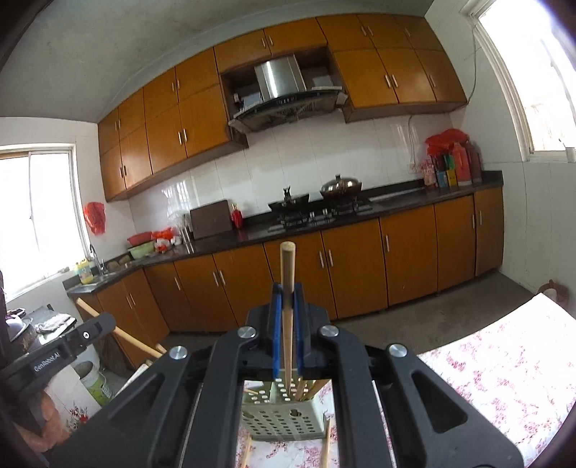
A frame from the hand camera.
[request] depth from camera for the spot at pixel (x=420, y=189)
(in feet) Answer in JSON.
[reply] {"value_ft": 5}
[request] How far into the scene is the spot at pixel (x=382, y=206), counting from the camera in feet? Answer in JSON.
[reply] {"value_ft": 5}
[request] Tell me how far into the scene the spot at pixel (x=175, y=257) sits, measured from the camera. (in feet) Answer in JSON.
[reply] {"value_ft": 5}
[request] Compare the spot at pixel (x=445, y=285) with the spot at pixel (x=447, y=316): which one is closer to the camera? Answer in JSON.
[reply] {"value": "spot at pixel (x=447, y=316)"}
